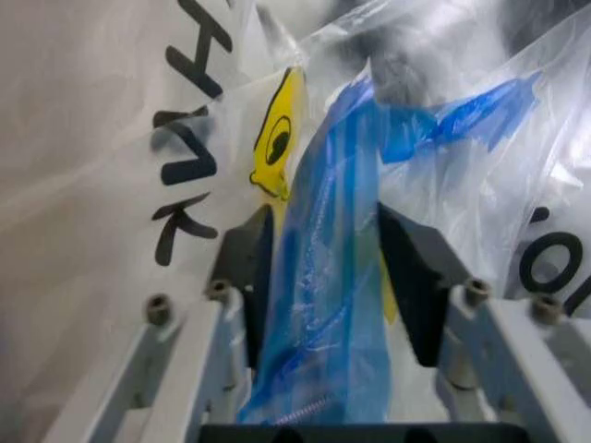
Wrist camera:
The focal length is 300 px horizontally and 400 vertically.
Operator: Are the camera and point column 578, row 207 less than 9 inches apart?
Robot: Yes.
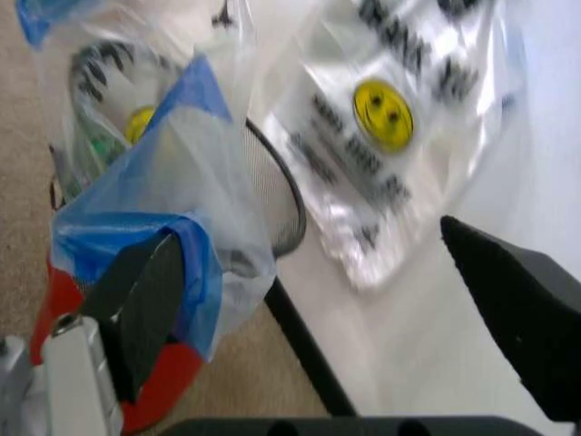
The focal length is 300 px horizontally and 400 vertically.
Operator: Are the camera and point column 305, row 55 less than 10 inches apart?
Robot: No.
